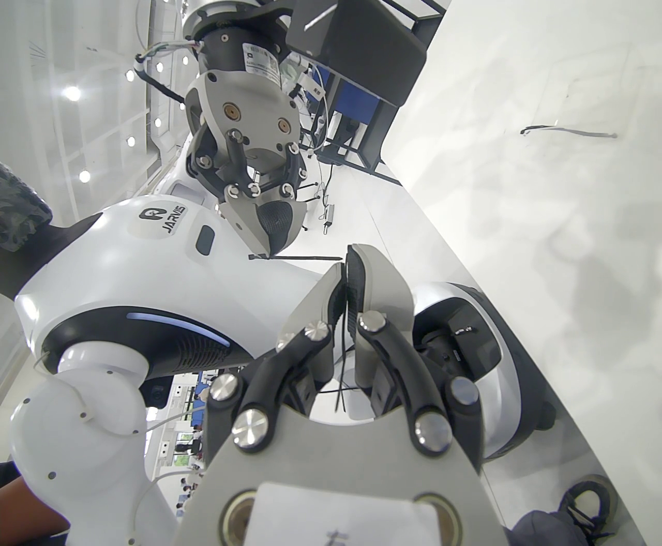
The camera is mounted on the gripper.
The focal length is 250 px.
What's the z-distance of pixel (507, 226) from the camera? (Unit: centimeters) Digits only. 35.3
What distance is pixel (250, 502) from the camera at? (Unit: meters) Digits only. 0.048
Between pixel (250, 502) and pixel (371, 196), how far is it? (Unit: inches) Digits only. 88.1
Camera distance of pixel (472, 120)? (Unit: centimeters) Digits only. 45.2
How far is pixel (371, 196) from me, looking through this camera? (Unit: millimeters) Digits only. 2179
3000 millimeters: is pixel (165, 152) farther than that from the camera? Yes
